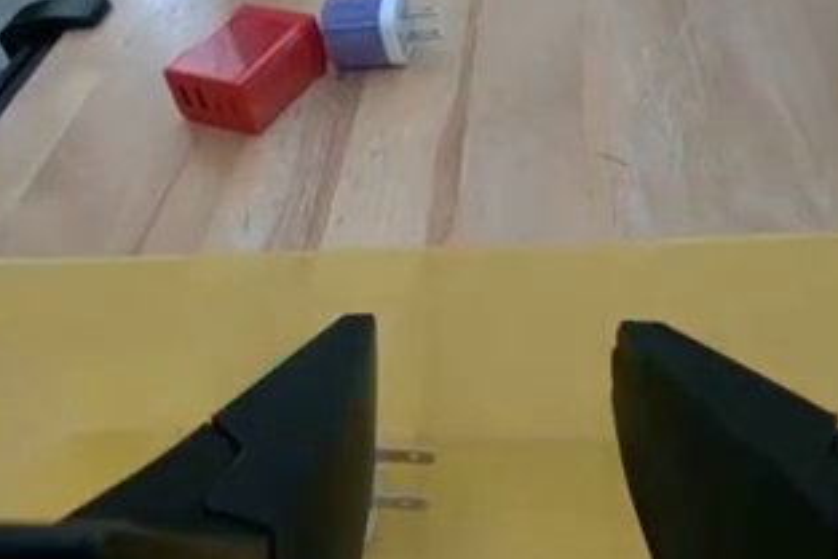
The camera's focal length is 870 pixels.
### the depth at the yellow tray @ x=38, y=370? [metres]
Around 0.243 metres.

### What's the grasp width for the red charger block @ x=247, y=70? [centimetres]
4.6 centimetres

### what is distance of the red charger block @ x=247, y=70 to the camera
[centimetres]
35.3 centimetres or so.

